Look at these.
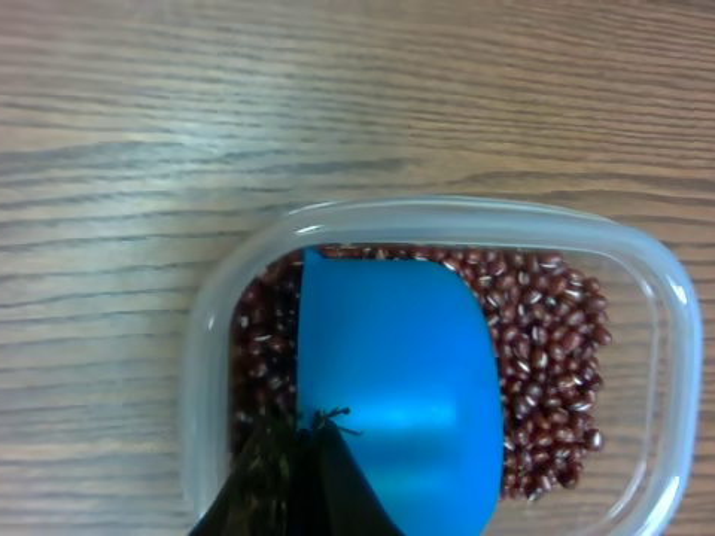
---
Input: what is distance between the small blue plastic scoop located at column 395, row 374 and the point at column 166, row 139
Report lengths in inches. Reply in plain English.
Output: The distance from the small blue plastic scoop located at column 395, row 374 to the point at column 166, row 139 is 5.2 in.
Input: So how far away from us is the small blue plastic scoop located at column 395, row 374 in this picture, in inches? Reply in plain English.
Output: From the lens, the small blue plastic scoop located at column 395, row 374 is about 4.2 in away.
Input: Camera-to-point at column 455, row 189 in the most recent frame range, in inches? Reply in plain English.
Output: In camera coordinates, the point at column 455, row 189 in the most recent frame has a depth of 8.5 in.
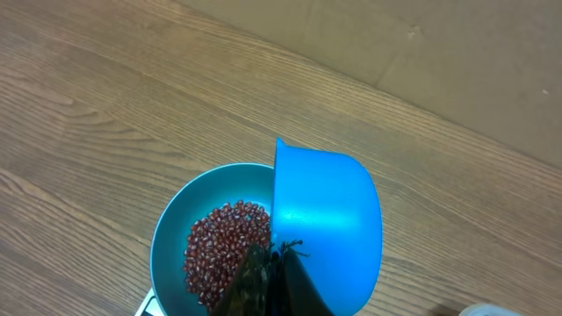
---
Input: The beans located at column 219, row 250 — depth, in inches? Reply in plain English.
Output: The distance from the camera to the beans located at column 219, row 250 comes out to 11.7 in.
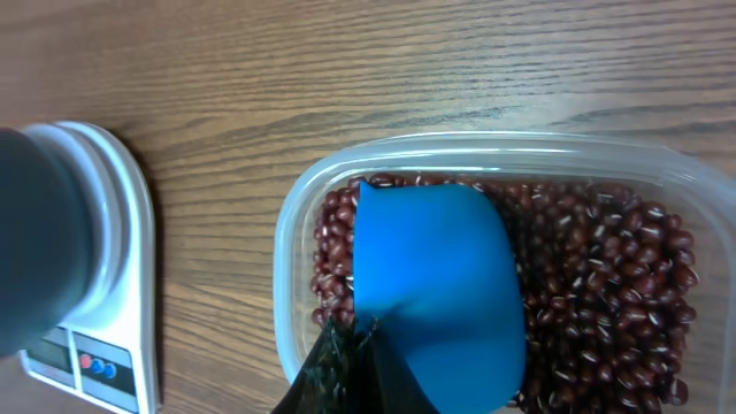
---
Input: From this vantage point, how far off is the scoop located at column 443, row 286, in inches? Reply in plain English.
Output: As far as I can tell, the scoop located at column 443, row 286 is 4.1 in from the camera.
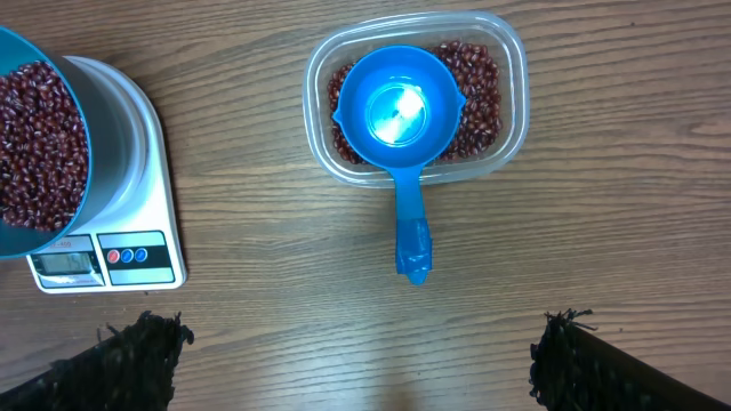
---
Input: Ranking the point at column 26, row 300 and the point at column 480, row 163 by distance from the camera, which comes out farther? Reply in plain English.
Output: Between the point at column 26, row 300 and the point at column 480, row 163, the one lying at greater depth is the point at column 26, row 300.
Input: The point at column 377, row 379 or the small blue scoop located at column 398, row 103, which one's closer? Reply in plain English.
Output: Depth-wise, of the small blue scoop located at column 398, row 103 and the point at column 377, row 379, the nearer is the small blue scoop located at column 398, row 103.
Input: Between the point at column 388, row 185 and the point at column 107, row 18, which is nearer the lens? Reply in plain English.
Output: Of the point at column 107, row 18 and the point at column 388, row 185, nearest the camera position is the point at column 388, row 185.
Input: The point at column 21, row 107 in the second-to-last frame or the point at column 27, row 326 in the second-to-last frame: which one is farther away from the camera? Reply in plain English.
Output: Between the point at column 21, row 107 in the second-to-last frame and the point at column 27, row 326 in the second-to-last frame, the object deeper in the scene is the point at column 21, row 107 in the second-to-last frame.
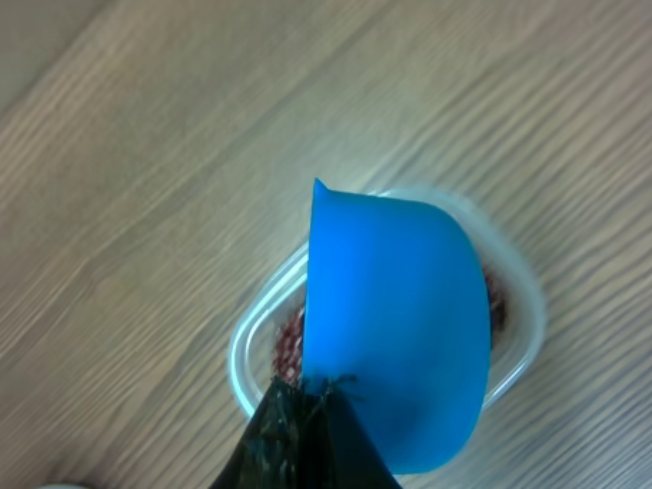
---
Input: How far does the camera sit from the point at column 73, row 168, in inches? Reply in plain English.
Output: Measured from the camera, the point at column 73, row 168 is 14.4 in away.
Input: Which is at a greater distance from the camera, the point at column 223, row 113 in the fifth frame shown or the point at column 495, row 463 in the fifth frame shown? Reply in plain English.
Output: Out of the point at column 223, row 113 in the fifth frame shown and the point at column 495, row 463 in the fifth frame shown, the one further from the camera is the point at column 223, row 113 in the fifth frame shown.
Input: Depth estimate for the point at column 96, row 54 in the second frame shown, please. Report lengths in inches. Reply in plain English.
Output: The distance between the lens and the point at column 96, row 54 in the second frame shown is 17.6 in.
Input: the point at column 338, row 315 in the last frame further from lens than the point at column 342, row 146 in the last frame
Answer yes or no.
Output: No.
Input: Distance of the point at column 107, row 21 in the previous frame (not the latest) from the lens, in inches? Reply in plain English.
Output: The depth of the point at column 107, row 21 in the previous frame (not the latest) is 13.4 in.
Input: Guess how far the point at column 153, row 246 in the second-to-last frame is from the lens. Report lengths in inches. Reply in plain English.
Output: The point at column 153, row 246 in the second-to-last frame is at a depth of 13.8 in.
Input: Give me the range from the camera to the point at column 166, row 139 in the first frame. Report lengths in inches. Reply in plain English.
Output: The depth of the point at column 166, row 139 in the first frame is 7.1 in.
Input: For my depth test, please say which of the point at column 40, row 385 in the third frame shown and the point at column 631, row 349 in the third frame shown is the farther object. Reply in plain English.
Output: In terms of distance to the camera, between the point at column 40, row 385 in the third frame shown and the point at column 631, row 349 in the third frame shown the larger belongs to the point at column 40, row 385 in the third frame shown.
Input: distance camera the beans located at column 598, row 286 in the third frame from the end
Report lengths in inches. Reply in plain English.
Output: The photo places the beans located at column 598, row 286 in the third frame from the end at a depth of 5.3 in.
